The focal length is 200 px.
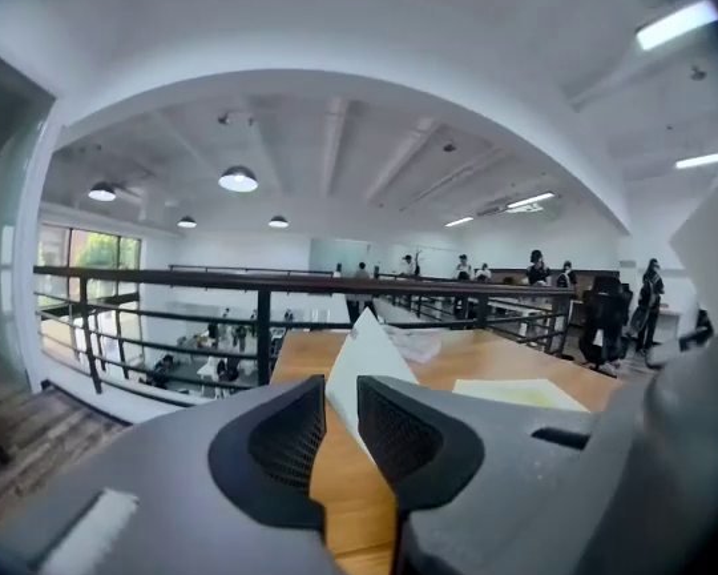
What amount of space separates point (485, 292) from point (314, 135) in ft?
13.276

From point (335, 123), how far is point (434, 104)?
2768 mm

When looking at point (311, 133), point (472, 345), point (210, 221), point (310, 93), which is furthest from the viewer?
point (210, 221)

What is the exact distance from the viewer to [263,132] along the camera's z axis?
301.0 cm

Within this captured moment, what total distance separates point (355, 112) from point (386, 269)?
467.6 centimetres

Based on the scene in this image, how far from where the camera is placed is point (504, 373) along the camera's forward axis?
537 millimetres

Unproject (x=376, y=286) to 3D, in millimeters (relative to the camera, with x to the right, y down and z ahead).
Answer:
(91, -3, 1010)

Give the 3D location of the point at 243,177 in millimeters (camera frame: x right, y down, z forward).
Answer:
(-1462, -1414, 2128)

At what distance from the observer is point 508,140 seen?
1.178m

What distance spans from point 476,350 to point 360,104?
3646 mm

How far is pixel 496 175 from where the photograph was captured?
12.329 feet

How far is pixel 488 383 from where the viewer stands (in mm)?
388

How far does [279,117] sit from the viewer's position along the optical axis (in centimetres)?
268.3

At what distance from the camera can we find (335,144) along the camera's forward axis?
3.540m

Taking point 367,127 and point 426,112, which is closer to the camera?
point 426,112

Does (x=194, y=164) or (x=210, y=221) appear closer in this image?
(x=194, y=164)

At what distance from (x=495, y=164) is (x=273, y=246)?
6177 millimetres

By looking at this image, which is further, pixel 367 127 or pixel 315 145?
pixel 315 145

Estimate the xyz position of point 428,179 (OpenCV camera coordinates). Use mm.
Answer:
(1829, -2759, 4655)

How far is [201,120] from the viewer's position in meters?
2.169

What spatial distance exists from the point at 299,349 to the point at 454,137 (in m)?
4.235

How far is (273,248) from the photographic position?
19.043 ft

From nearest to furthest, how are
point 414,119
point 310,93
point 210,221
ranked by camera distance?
point 310,93, point 414,119, point 210,221
